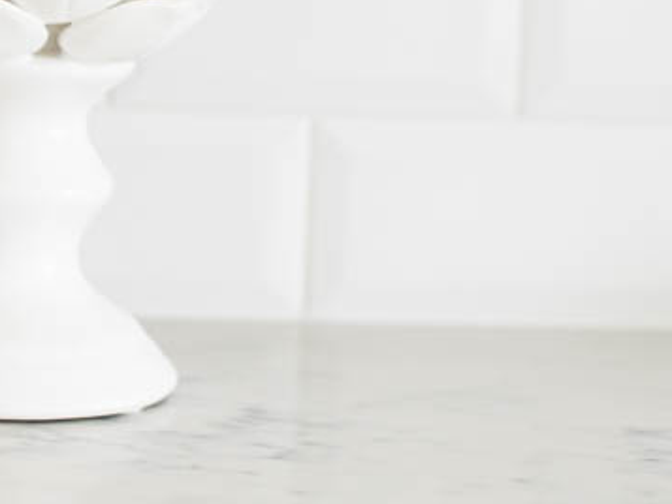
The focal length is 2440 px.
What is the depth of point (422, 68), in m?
0.871
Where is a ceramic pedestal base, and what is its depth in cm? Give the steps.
Pixel: (10, 262)
Opposite edges: (2, 416), (21, 59)
Apparent size = √((21 − 2)² + (416 − 59)²) = 358 px
Real size ≈ 10.7 cm
Distance from the camera = focal length × real size / apparent size = 2440 × 10.7 / 358 = 72.9 cm
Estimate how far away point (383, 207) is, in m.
0.873
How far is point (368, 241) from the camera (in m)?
0.874
